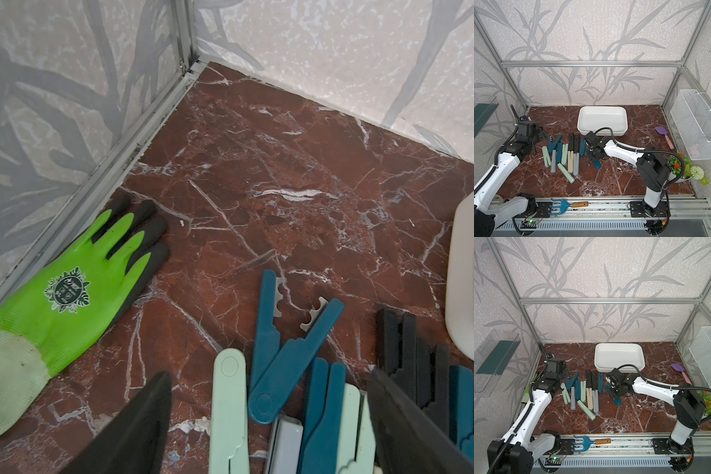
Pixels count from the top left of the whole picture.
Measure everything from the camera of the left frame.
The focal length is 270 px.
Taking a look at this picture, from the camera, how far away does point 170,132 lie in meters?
0.410

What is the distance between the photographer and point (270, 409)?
245 mm

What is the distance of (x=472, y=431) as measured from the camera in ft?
0.794

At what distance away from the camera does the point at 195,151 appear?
39.7cm

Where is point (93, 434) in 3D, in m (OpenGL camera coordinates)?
(-0.130, -0.171, -0.264)

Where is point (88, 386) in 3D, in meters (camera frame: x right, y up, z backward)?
(-0.143, -0.136, -0.280)

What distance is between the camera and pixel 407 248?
343mm

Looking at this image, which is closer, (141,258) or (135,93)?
(141,258)

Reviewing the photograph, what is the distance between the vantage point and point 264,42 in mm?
444

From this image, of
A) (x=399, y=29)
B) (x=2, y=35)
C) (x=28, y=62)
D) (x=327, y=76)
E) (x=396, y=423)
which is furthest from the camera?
(x=327, y=76)

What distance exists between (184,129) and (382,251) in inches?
13.13

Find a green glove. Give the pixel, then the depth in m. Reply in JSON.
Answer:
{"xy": [66, 295], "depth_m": 0.296}

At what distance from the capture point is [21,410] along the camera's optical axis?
26.6 cm

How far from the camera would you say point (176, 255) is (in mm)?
334

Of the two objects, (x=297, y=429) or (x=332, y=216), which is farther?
(x=332, y=216)

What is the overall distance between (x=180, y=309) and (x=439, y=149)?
1.646 ft

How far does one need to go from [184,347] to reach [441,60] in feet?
1.631

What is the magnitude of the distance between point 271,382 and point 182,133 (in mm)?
338
